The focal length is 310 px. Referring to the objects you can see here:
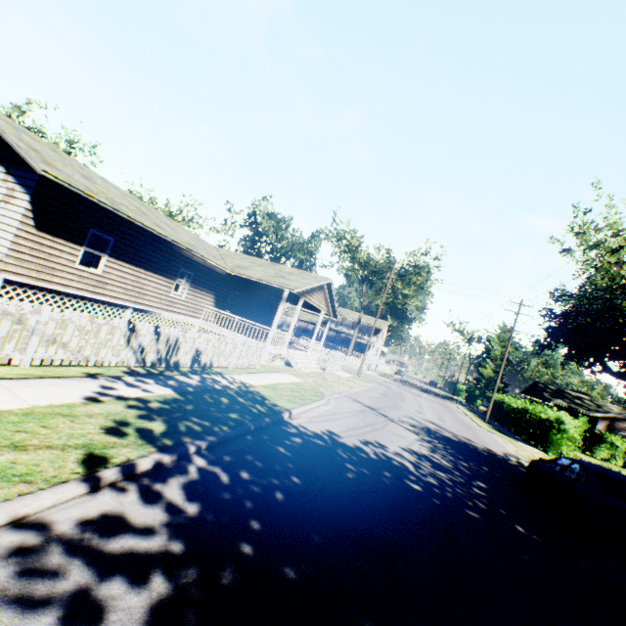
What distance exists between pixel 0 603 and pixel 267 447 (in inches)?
179

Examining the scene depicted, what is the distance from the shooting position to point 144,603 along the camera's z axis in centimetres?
255

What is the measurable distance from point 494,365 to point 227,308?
60326 mm

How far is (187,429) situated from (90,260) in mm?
22037

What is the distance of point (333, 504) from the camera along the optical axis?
16.8ft

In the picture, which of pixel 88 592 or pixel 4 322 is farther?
pixel 4 322

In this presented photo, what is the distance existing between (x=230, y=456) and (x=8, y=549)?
10.5ft

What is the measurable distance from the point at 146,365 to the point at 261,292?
16.1 meters

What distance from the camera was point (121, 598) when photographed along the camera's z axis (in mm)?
2533

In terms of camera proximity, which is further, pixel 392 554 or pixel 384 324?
pixel 384 324

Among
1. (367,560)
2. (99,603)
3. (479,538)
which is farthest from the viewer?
(479,538)

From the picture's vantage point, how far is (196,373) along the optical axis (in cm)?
1009

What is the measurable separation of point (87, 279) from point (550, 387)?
2081 inches

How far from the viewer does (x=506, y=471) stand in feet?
38.7

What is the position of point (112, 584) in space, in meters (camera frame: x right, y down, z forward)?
(-1.67, 2.27, 2.62)

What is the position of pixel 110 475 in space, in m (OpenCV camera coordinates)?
(-2.45, 1.96, 3.78)

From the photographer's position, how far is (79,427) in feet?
15.0

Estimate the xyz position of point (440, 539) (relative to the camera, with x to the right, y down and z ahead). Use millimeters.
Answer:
(2117, 3756, 5191)

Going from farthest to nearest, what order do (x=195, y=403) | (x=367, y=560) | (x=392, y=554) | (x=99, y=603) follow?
(x=195, y=403) > (x=392, y=554) > (x=367, y=560) > (x=99, y=603)

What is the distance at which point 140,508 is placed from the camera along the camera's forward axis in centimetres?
359

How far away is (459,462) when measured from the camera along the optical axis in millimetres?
10859

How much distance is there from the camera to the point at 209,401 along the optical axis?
25.5 feet

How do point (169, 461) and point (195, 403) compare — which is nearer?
point (169, 461)
